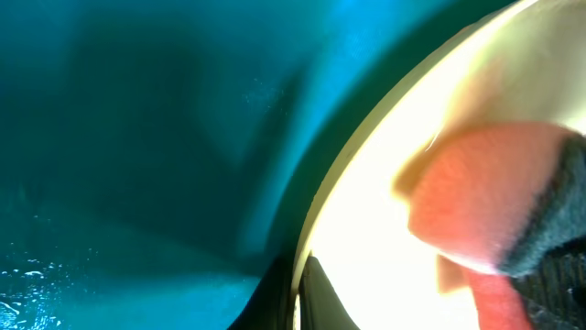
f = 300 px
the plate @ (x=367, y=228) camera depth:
9.3 centimetres
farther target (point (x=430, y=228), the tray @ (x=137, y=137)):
Point (x=430, y=228)
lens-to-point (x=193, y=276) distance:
8.9 centimetres
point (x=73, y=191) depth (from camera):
7.0 centimetres
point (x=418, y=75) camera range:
7.7 centimetres
